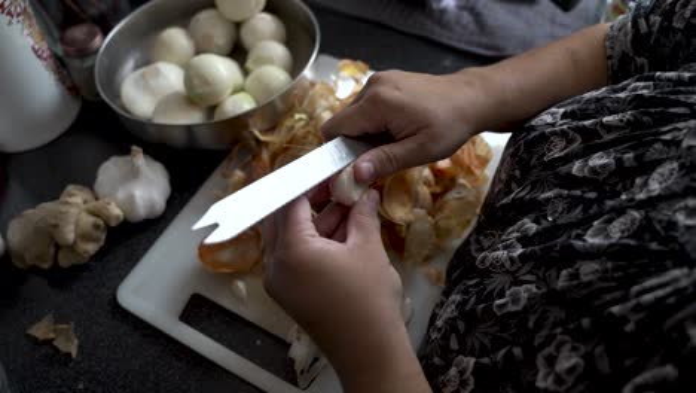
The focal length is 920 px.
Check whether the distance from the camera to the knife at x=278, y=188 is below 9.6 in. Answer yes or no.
no

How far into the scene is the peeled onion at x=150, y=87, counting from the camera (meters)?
It's roughly 0.831 m from the lens.

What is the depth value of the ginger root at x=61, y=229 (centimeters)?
Roughly 73.8 cm.

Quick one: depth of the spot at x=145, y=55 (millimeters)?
Estimated at 894 mm.

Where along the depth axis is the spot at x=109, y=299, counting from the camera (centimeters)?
About 75.4 cm.

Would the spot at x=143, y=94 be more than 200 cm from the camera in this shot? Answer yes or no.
no

